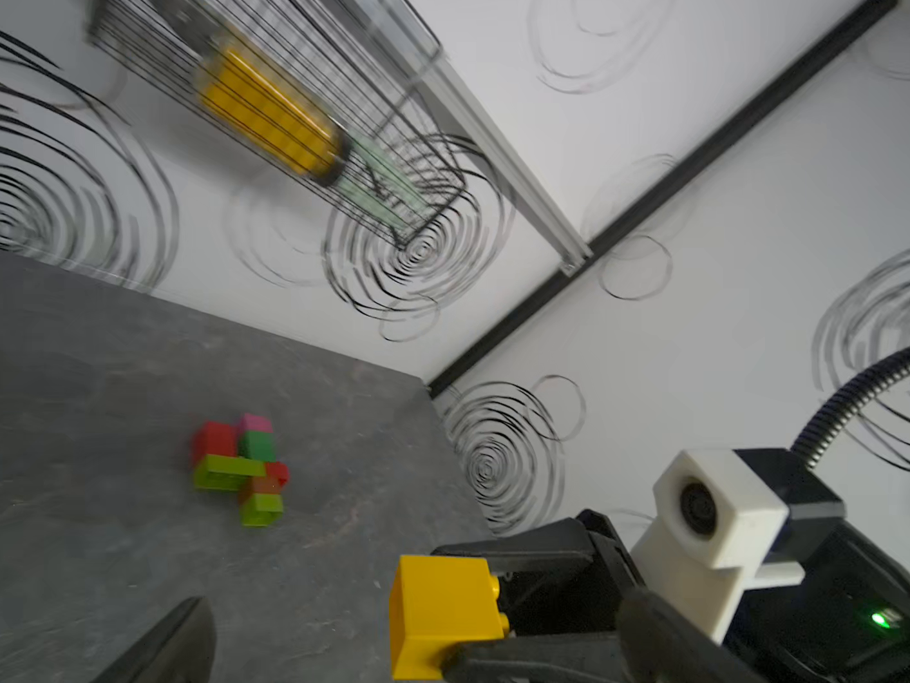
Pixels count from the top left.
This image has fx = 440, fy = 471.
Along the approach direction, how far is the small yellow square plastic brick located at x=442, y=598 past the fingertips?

The small yellow square plastic brick located at x=442, y=598: 0.053 meters.

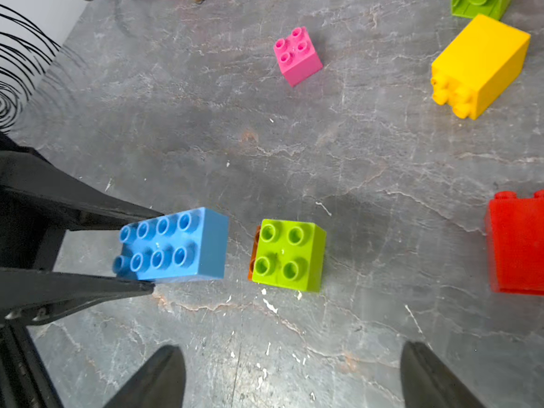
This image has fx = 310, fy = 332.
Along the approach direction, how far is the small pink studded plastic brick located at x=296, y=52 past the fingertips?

The small pink studded plastic brick located at x=296, y=52: 0.211 meters.

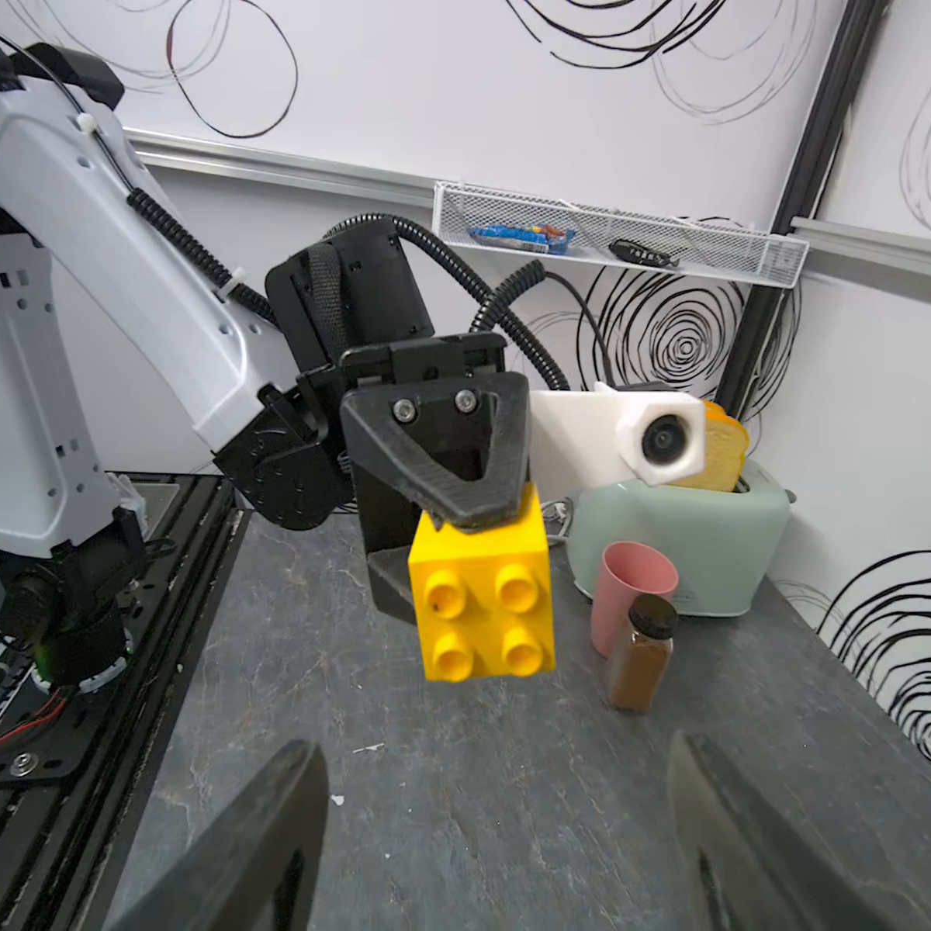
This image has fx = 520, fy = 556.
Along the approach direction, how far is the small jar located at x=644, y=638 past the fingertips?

The small jar located at x=644, y=638: 0.296 meters.

